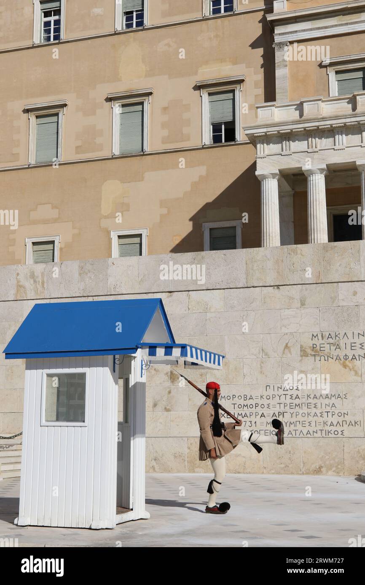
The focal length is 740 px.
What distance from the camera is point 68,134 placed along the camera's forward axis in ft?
102

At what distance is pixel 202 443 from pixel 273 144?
52.5 ft

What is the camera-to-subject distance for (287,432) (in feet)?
57.9

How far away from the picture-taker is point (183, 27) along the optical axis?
30156 millimetres

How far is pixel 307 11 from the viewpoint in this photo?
28000 millimetres

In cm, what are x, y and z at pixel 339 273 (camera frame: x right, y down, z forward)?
(386, -47, 1828)

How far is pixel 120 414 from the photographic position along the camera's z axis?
1850cm

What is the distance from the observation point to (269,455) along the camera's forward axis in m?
17.7

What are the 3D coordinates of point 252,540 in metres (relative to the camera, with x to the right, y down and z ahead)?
(0.81, 2.89, 8.65)

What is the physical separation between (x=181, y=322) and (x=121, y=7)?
17.9 meters

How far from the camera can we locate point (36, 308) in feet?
35.5

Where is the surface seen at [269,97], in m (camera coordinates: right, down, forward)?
(3.31, -7.48, 28.44)

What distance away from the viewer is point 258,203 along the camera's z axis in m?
28.2

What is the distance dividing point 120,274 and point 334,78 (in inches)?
510

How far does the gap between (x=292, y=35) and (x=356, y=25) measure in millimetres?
2391

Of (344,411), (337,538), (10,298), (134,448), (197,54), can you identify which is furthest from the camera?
(197,54)

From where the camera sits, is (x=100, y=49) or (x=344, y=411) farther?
(x=100, y=49)

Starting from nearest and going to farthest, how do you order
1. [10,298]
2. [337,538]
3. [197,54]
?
[337,538], [10,298], [197,54]

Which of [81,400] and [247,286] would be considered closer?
[81,400]

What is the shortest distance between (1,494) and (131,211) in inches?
687

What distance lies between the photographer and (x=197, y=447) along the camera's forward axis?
18078mm

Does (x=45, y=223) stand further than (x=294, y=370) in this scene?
Yes

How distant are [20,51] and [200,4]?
8184 millimetres
